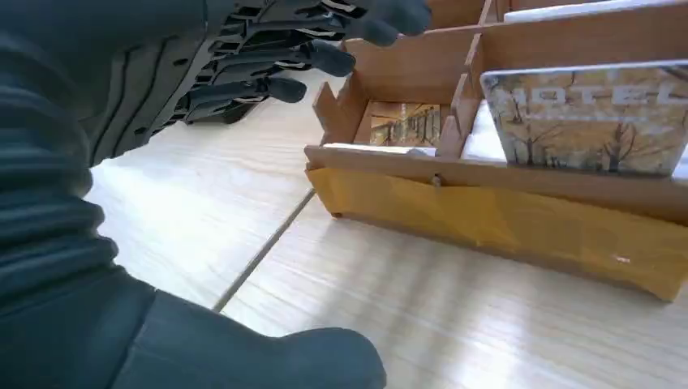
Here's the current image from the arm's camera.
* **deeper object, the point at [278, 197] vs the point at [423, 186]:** The point at [278, 197].
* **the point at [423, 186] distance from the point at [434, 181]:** 11 millimeters.
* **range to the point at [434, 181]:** 181 millimeters.
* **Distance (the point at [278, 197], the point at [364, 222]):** 110 millimeters.
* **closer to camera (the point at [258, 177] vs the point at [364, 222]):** The point at [364, 222].
